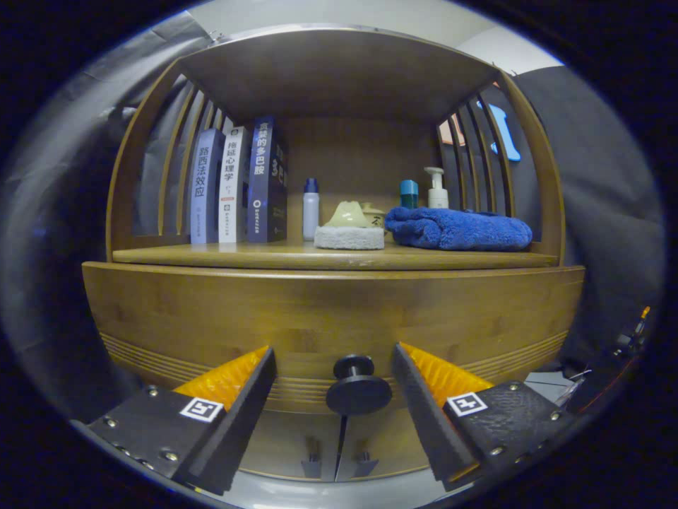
- distance from camera to the tabletop @ (271,256): 0.170 m.
- the sponge @ (349,233) compared to the small bottle @ (311,208), nearer: The sponge.
- the closed drawer @ (328,318) observed depth: 0.142 m.
- the point at (412,309) camera distance: 0.144 m.
